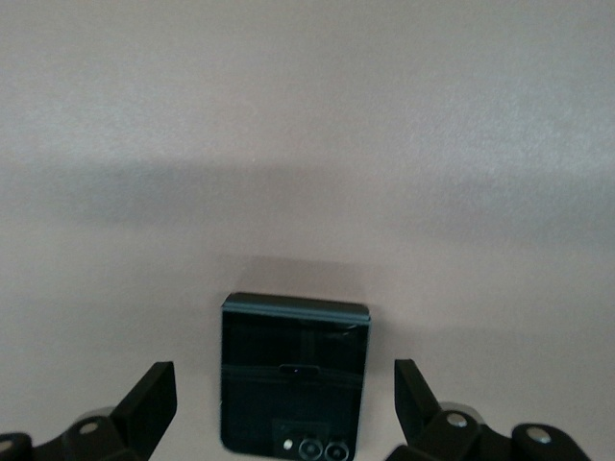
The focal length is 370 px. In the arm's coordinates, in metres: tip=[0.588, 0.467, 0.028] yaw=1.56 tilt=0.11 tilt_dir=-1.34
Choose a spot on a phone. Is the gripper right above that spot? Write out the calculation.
Phone: pixel (295, 375)
Spot straight below the gripper: (289, 354)
Error right in the picture ≈ 0.003 m
Error up in the picture ≈ -0.011 m
Picture right, in the arm's axes = (cos(yaw), sin(yaw)) = (cos(1.56), sin(1.56)) = (0.011, 1.000)
Picture up, in the arm's axes = (-sin(yaw), cos(yaw)) = (-1.000, 0.011)
Move = error right * picture right + error up * picture up = 0.003 * (0.011, 1.000) + (-0.011) * (-1.000, 0.011) = (0.011, 0.003) m
Target = tip + move = (0.588, 0.467) + (0.011, 0.003) = (0.599, 0.470) m
Length of the move = sqrt(0.011^2 + 0.003^2) = 0.011 m
Lined up (within 0.02 m)? 0.011 < 0.02, so yes
